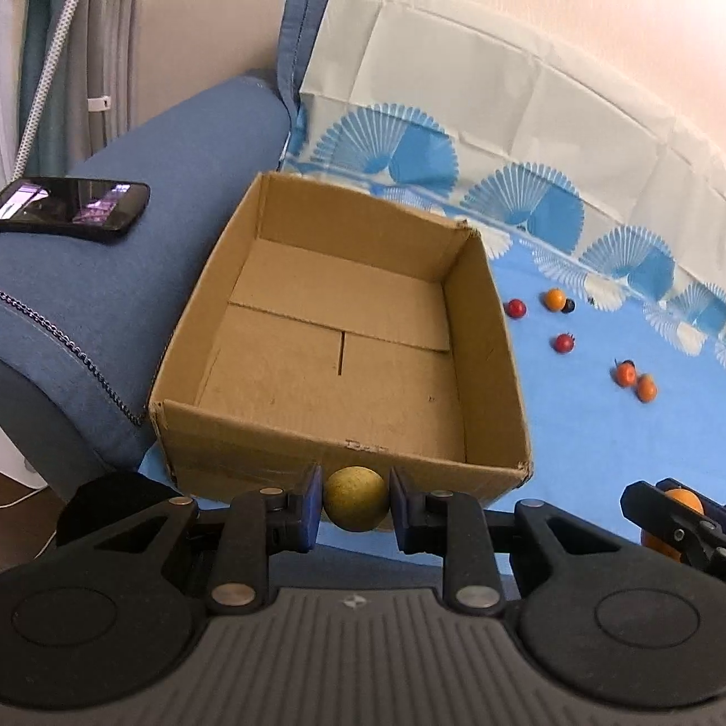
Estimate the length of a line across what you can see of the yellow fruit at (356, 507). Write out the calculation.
Actual span ≈ 2.2 cm
Edges: (356, 466), (356, 531)
Apparent span = 531 - 466 = 65 px
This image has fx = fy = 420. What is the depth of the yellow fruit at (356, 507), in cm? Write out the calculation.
Distance = focal length · actual span / apparent span = 420 · 2.2 / 65 = 14.2 cm
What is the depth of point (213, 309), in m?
0.385
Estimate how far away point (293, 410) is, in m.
0.391
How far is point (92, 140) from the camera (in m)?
0.647
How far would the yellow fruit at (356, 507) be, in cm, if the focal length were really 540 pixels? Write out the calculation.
Distance = focal length · actual span / apparent span = 540 · 2.2 / 65 = 18.3 cm
